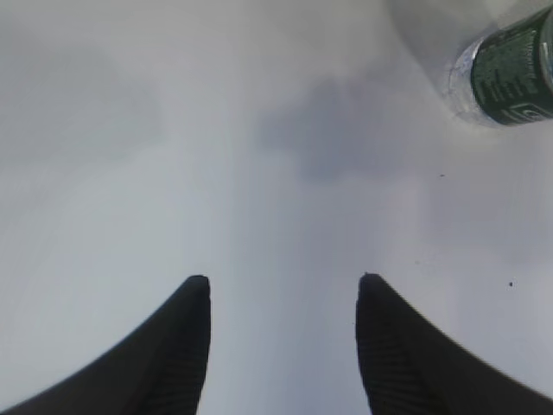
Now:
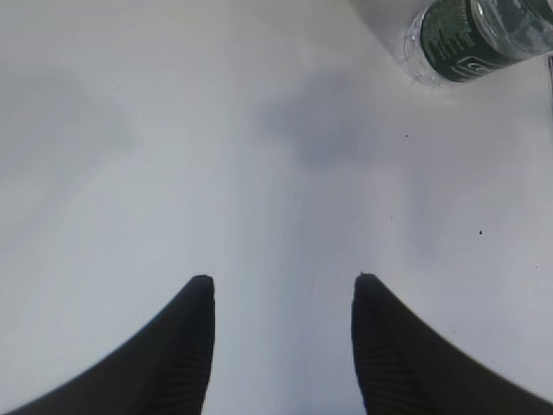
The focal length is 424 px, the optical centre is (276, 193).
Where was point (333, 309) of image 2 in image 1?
[348, 354]
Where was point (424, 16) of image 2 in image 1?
[478, 51]
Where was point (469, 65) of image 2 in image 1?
[525, 111]
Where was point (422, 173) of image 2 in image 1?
[455, 216]
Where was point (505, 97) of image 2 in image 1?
[550, 141]
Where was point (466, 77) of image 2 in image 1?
[517, 122]
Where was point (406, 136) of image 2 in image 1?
[442, 175]
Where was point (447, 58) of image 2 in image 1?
[500, 100]
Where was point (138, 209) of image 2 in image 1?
[149, 232]
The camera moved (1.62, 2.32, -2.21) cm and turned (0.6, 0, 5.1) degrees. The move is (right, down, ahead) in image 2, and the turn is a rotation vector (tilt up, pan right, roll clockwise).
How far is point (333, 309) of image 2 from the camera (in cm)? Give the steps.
In image 1: (348, 354)
Lens distortion: small
With the camera's turn undone = (348, 354) rotated by (-0.6, 0, -5.1) degrees = (363, 352)
Shift in y = 352 - 309 = 43 px
Pixels from centre = 352 - 193 = 159 px
Depth = (focal length * move down - pixels from centre * move ahead) / shift = (424 * 2.32 - 159 * (-2.21)) / 43 = (983.68 - (-351.39)) / 43 = 1335.07 / 43 = 31.0 cm
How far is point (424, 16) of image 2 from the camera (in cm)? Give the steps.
In image 1: (478, 51)
Lens distortion: small
With the camera's turn undone = (478, 51) rotated by (-0.6, 0, -5.1) degrees = (464, 39)
Shift in x = 464 - 424 = 40 px
Pixels from centre = 464 - 276 = 188 px
Depth = (focal length * move right - pixels from centre * move ahead) / shift = (424 * 1.62 - 188 * (-2.21)) / 40 = (686.88 - (-415.48)) / 40 = 1102.36 / 40 = 27.6 cm
